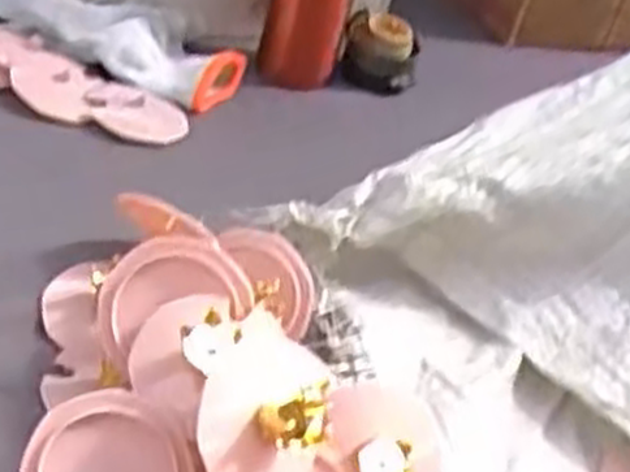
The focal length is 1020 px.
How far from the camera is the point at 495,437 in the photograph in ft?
1.862

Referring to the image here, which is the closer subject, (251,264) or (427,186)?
(251,264)

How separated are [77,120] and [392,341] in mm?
311

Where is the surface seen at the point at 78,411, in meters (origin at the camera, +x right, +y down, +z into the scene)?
(-0.106, 0.079, 0.450)

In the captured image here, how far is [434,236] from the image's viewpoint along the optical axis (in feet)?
2.094

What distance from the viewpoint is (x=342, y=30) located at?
89.4 cm

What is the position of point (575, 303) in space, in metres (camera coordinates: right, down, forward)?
(0.159, 0.042, 0.642)

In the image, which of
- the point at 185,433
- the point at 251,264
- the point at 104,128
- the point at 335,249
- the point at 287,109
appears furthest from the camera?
the point at 287,109

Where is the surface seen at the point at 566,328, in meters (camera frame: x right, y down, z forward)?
(0.151, 0.056, 0.630)

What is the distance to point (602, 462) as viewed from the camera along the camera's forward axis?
1.894 ft

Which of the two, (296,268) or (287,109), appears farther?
(287,109)

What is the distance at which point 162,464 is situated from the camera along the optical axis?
0.458 m

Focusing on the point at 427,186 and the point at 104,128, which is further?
the point at 104,128

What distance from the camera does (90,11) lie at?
0.841 meters

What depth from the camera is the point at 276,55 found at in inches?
35.49

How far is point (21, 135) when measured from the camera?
30.46 inches

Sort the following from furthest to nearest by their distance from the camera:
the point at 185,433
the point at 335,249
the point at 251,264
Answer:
the point at 335,249, the point at 251,264, the point at 185,433

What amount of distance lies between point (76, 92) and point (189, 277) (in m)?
0.339

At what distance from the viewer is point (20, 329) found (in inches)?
21.89

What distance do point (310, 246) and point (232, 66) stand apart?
0.248 meters

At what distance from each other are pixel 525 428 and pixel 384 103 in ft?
1.344

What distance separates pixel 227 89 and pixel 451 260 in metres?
0.282

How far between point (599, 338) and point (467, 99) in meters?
0.350
